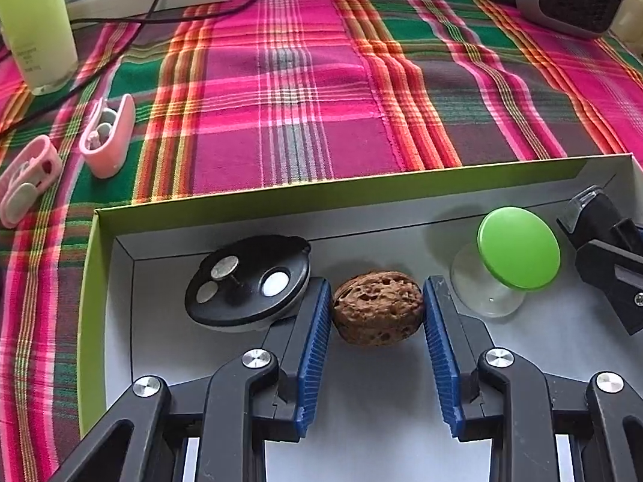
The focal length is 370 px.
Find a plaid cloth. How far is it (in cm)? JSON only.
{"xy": [364, 66], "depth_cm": 21.1}
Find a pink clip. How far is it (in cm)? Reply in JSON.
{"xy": [104, 144], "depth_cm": 13.4}
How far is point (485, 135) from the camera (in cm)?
19.8
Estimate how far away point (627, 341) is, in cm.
13.3
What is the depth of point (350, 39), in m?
0.238
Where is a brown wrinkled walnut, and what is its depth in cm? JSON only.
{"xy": [377, 310], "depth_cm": 10.4}
